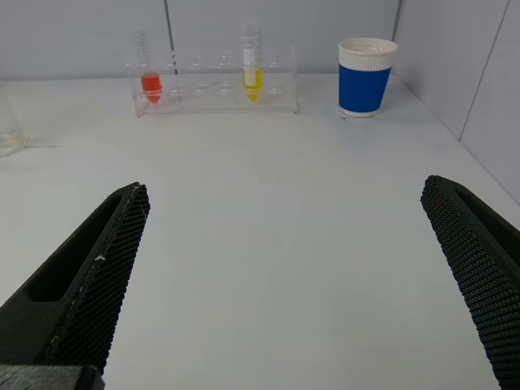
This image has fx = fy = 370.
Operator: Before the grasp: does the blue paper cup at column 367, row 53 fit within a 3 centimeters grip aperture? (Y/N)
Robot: N.
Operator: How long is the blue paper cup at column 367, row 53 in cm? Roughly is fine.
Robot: 11 centimeters.
